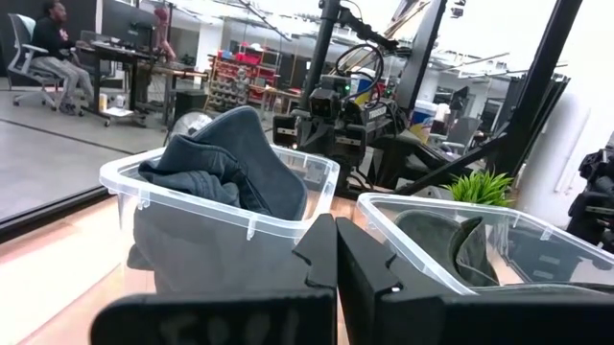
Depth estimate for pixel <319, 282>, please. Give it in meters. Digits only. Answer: 0.062
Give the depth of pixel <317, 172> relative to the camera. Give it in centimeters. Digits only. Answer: 44.2
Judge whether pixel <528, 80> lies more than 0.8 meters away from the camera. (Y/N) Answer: N
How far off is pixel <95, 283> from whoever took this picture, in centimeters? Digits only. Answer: 30.6
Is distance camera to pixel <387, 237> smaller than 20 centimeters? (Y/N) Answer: N
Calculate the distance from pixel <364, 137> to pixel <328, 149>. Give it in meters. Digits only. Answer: 0.070
